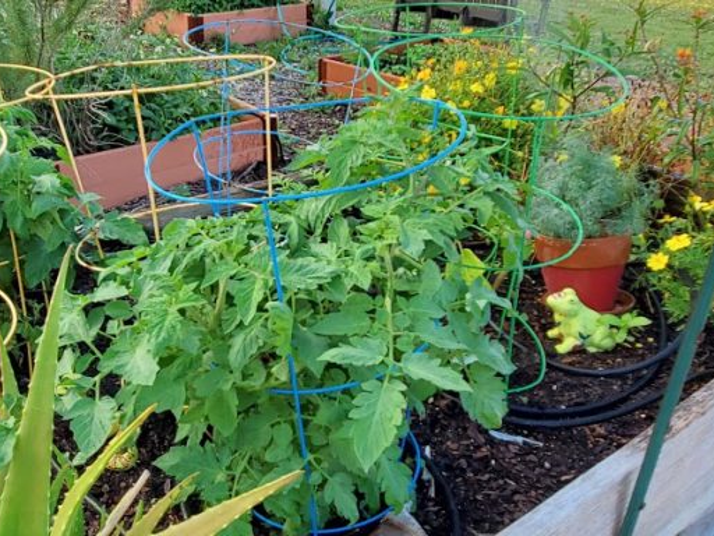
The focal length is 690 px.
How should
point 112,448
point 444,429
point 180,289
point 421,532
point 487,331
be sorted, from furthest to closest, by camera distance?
point 487,331 > point 444,429 > point 421,532 > point 180,289 > point 112,448

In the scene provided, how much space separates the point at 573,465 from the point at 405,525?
2.00 ft

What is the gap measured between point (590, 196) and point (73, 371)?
1691 mm

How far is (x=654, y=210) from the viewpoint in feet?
9.19

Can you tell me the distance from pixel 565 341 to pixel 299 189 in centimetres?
117

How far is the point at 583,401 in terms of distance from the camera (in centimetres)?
216

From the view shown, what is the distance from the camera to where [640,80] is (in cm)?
312

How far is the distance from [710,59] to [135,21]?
253 centimetres

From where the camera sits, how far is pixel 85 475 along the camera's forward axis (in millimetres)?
1039

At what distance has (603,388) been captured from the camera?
87.0 inches

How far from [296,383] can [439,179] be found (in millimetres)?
499

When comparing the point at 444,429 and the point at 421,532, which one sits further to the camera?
the point at 444,429

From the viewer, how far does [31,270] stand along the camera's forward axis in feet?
6.25

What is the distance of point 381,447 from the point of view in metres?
1.07

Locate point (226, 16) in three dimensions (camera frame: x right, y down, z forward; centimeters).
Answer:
(-121, -233, 637)

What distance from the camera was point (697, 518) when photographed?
184 cm

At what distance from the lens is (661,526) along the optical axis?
1.71m

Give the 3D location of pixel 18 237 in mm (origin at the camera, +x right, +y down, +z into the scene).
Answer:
(-984, -87, 1988)

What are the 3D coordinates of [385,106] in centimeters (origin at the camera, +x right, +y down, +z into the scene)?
(6, -36, 153)

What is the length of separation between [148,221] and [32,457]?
2.03 metres

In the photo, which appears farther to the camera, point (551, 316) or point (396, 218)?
point (551, 316)

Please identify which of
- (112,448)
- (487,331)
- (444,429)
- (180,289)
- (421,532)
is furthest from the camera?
(487,331)
